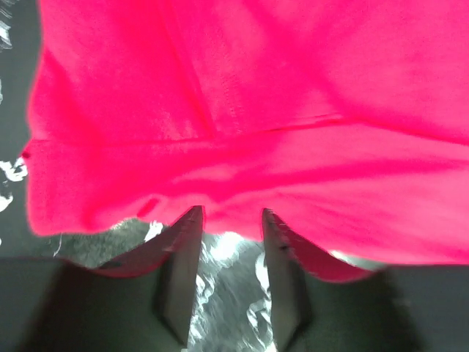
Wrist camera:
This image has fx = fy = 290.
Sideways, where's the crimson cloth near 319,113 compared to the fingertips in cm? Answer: 5.9cm to the right.
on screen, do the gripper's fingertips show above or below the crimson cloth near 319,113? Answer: Below.
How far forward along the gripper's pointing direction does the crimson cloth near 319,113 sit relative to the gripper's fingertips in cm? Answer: 8.0cm.
